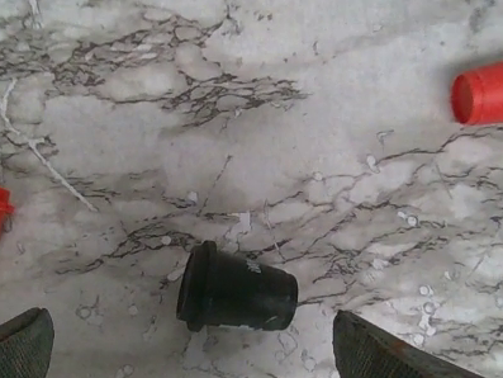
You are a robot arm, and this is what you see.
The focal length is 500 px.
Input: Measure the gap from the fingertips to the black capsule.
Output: 4.4cm in a straight line.
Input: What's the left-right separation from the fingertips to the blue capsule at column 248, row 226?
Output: There isn't a blue capsule in this view.
